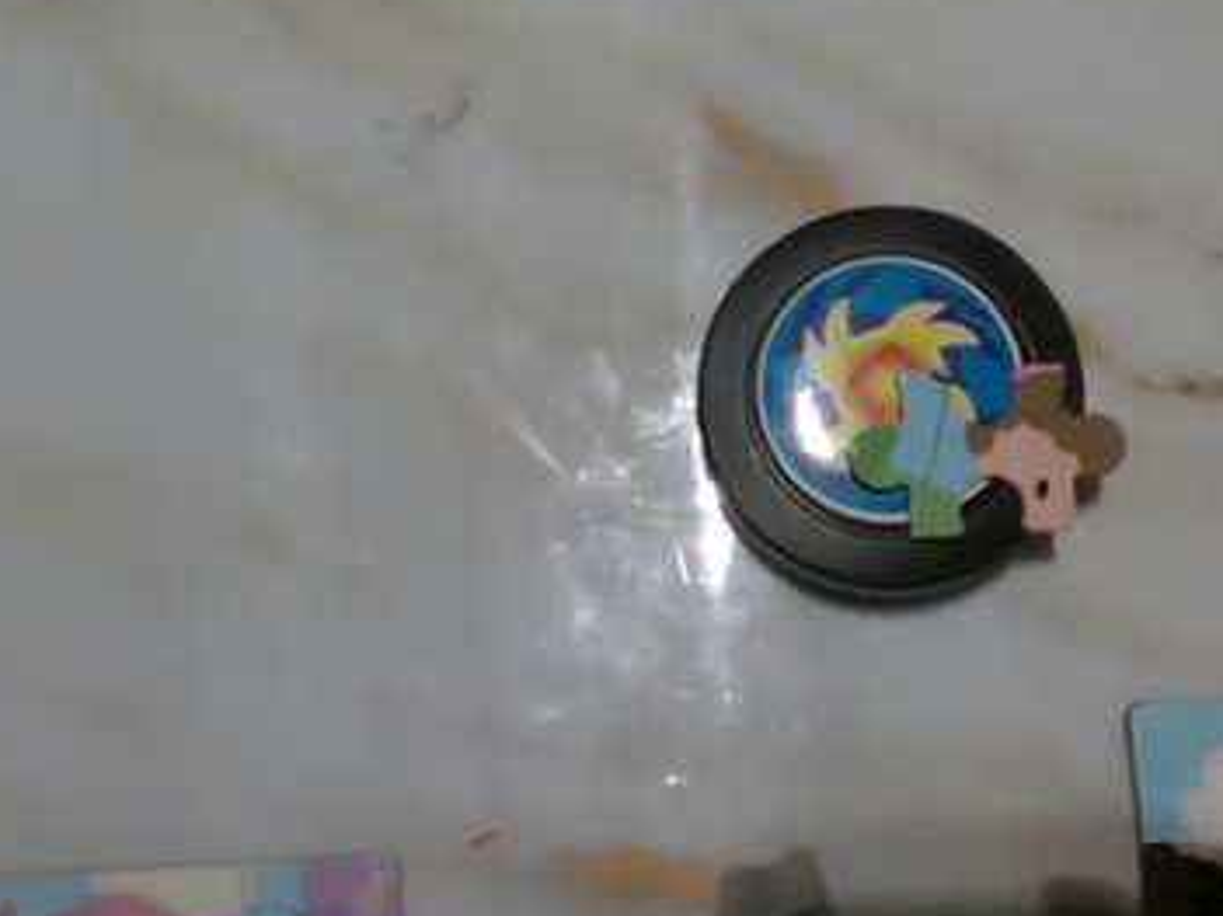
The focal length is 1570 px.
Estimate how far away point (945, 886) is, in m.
0.312
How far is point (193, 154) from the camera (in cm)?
33.0
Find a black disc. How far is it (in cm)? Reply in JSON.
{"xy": [890, 290], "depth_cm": 29.7}
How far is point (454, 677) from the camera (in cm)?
31.8
